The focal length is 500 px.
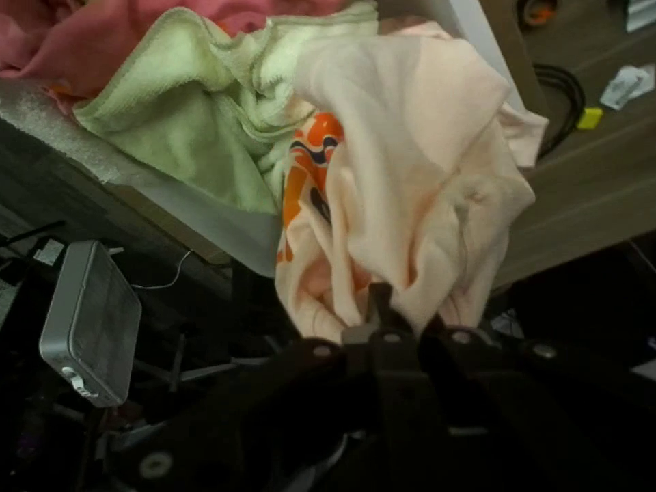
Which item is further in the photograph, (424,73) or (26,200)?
(26,200)

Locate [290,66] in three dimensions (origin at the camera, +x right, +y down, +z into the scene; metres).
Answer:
(-0.024, -0.112, 0.314)

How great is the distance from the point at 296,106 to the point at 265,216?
0.479 ft

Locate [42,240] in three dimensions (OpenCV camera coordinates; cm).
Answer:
(-118.5, -2.1, 203.2)

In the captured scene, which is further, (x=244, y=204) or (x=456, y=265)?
(x=244, y=204)

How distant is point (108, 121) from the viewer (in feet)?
1.037

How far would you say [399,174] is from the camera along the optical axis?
0.161 m

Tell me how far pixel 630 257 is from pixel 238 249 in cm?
222.2

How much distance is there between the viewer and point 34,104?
1.024ft

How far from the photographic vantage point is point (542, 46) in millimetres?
725

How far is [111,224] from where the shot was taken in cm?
203.2

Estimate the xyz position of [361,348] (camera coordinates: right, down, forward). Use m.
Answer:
(0.009, 0.027, 0.132)

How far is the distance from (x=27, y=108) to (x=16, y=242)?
2.029 metres

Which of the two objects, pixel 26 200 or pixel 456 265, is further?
pixel 26 200

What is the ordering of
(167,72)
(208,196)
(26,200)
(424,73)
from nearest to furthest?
(424,73)
(167,72)
(208,196)
(26,200)

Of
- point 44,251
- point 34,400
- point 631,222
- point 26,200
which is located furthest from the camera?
point 34,400

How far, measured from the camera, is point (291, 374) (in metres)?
0.109

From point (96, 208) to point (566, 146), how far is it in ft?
5.584

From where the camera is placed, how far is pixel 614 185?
0.967 metres

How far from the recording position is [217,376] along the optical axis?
2800 mm

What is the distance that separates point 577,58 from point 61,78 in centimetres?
71.0

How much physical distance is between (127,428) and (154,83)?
261.5cm

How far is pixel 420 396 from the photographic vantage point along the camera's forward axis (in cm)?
9.7
